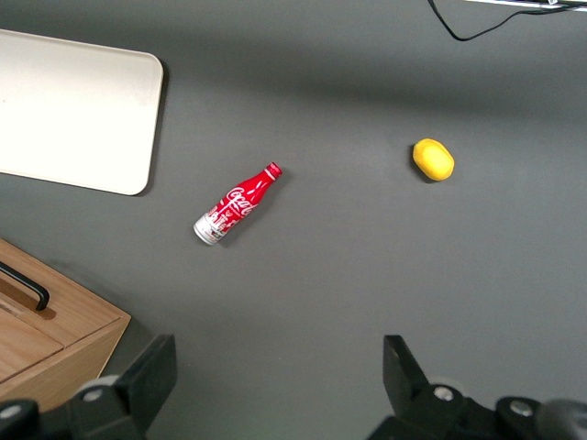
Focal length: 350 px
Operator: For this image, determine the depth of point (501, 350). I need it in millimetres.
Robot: 673 millimetres.
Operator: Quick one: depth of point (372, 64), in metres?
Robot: 0.643 metres.
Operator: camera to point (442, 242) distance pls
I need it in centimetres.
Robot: 66.2 centimetres.
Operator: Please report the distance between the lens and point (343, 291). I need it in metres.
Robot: 0.675 metres.
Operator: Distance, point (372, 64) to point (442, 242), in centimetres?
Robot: 35.4 centimetres.
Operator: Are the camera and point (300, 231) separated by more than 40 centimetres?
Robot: Yes.
